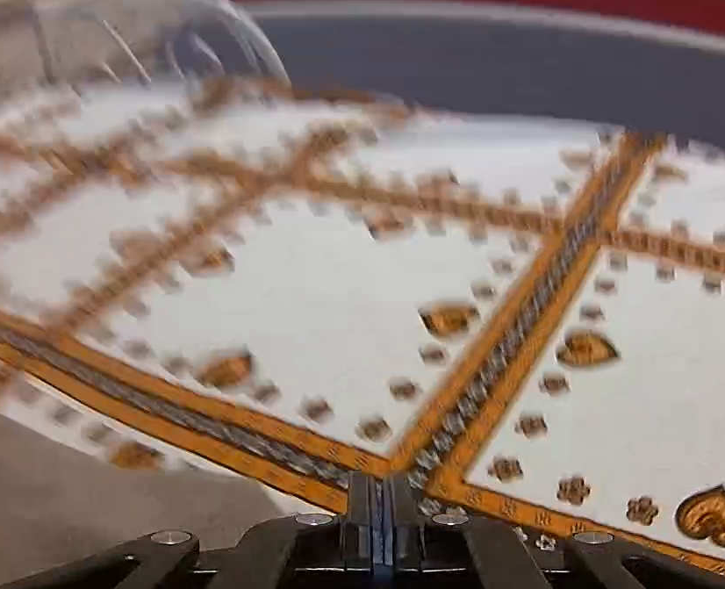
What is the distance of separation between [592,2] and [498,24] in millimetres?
152

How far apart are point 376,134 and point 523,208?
0.149 meters

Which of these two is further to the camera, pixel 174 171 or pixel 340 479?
pixel 174 171

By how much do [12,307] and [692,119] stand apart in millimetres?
872

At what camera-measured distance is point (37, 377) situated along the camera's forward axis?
0.890 ft

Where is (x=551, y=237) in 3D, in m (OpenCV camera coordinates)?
(0.097, -0.030, 0.324)

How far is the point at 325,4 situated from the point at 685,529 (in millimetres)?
1107

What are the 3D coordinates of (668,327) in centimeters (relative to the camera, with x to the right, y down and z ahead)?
(13.0, 1.3, 25.5)

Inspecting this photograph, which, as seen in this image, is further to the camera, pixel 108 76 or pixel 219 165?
pixel 108 76

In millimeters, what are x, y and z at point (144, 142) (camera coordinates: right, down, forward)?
(-179, -126, 506)

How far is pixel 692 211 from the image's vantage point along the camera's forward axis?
33.3 centimetres

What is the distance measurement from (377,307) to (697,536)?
0.543 ft

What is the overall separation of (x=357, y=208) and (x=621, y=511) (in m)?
0.230

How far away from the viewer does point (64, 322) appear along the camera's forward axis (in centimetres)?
30.4

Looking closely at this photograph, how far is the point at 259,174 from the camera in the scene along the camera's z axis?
420 millimetres

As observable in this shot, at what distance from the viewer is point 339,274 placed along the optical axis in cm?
31.3

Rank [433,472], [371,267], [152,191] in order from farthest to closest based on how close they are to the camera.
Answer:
1. [152,191]
2. [371,267]
3. [433,472]

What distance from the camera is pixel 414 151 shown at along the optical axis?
42.5cm

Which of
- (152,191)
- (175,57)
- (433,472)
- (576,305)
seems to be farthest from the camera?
(175,57)

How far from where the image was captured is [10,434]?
21.0 centimetres

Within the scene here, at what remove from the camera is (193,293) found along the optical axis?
0.314m

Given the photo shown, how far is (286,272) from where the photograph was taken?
32.0 cm
